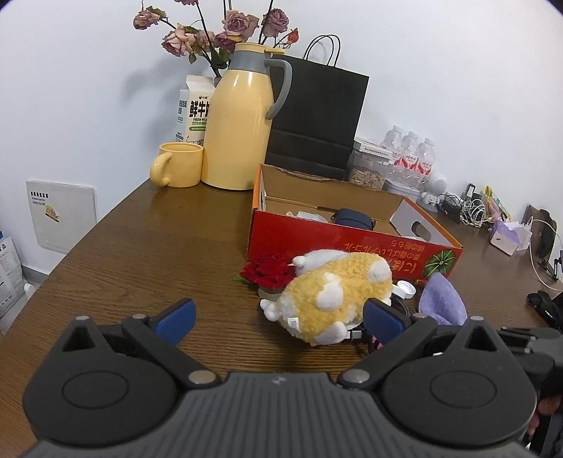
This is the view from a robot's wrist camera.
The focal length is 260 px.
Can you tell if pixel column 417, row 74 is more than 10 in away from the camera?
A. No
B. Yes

B.

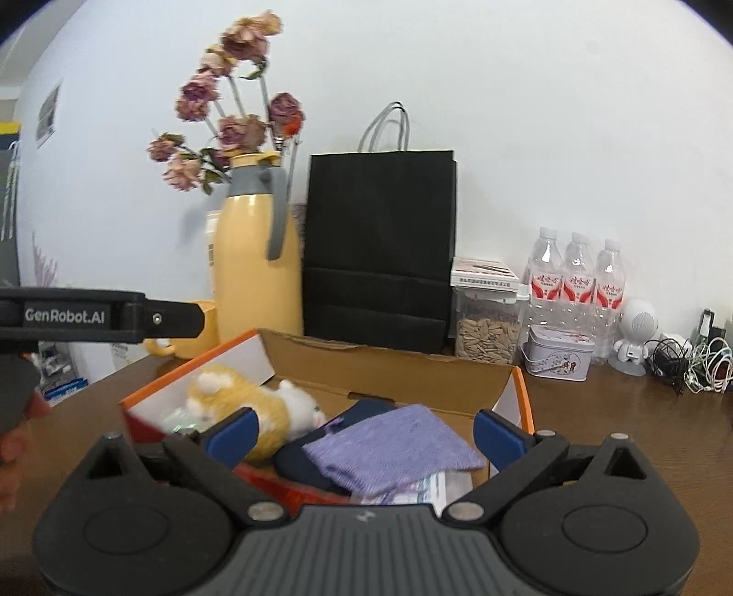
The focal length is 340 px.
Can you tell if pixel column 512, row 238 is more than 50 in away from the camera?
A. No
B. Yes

A.

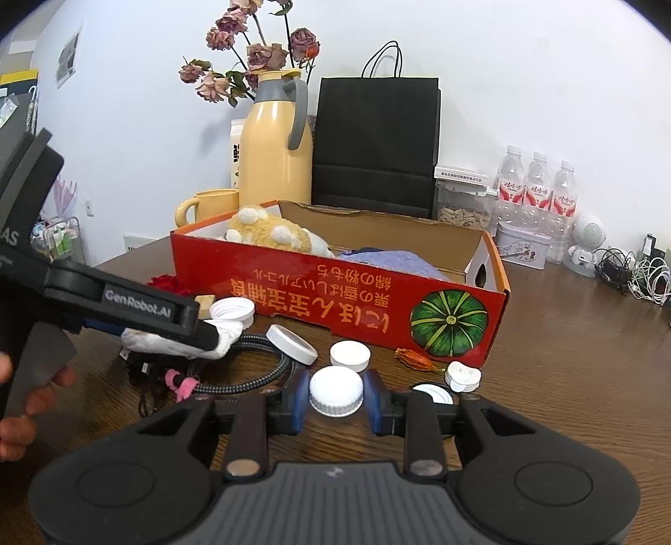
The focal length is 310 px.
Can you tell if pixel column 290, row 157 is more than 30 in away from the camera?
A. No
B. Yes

A.

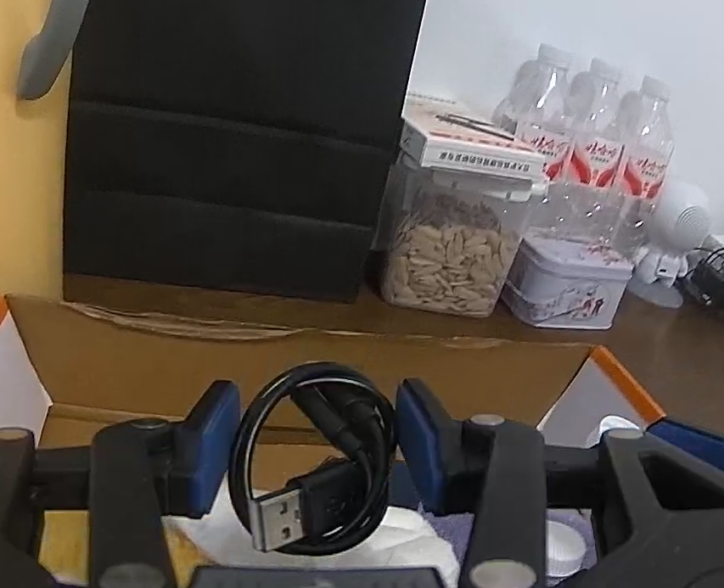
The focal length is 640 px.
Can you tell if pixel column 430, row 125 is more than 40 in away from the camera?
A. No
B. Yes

A.

